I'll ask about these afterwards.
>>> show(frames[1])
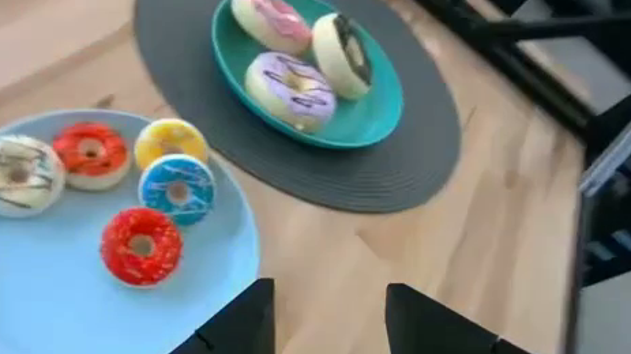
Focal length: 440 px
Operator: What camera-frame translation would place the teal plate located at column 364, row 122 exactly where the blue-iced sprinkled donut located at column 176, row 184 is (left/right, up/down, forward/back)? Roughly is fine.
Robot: Left: 6 inches, down: 3 inches and back: 6 inches.
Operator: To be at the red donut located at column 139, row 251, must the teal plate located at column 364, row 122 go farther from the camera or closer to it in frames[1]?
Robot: Closer.
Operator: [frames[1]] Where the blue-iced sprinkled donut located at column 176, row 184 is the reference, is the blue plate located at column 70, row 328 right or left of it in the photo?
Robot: Left.
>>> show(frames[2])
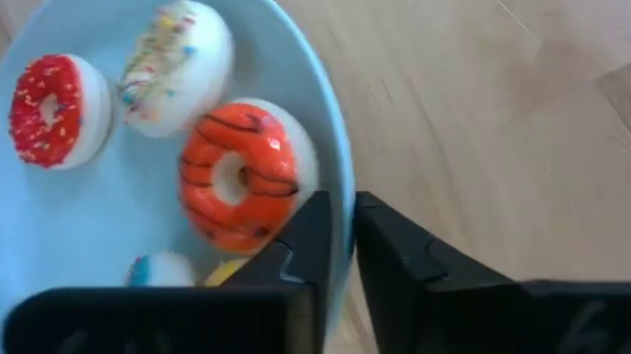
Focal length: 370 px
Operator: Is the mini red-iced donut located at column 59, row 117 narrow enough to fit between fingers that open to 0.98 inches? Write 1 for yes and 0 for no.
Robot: 0
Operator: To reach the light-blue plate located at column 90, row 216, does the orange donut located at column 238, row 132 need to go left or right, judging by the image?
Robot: Left.
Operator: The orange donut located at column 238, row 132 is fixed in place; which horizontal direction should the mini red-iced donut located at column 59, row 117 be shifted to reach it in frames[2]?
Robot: Right.
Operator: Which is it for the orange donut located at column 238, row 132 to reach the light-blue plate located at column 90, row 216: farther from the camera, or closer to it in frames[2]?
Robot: Farther.
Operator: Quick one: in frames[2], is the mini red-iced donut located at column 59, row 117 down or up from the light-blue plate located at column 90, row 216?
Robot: Up.
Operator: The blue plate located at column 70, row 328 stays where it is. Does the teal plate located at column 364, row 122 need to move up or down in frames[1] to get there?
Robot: Down.
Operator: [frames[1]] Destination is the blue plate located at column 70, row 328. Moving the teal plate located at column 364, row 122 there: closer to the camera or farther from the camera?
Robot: Closer.
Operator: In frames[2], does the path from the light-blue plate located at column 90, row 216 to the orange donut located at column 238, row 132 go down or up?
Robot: Up.
